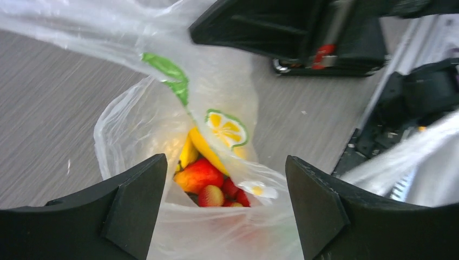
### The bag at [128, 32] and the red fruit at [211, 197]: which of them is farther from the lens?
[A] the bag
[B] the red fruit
[B]

